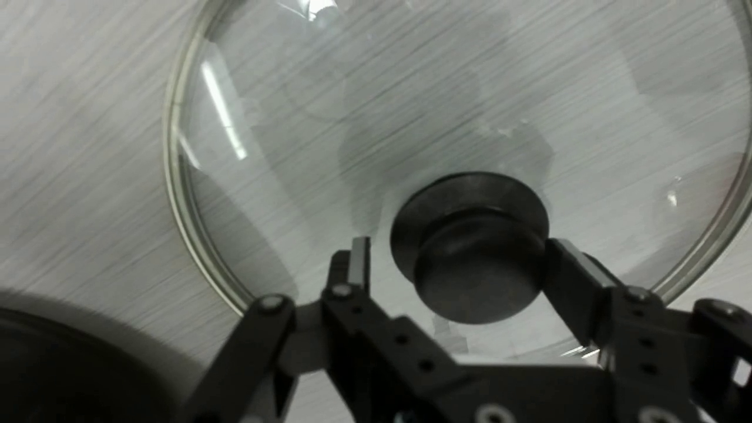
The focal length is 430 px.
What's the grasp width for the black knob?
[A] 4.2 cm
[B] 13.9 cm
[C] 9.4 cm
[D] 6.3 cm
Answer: [D]
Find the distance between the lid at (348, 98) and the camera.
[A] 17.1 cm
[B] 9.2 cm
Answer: [A]
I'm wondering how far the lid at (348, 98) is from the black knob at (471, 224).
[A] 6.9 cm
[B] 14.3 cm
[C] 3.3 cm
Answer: [A]
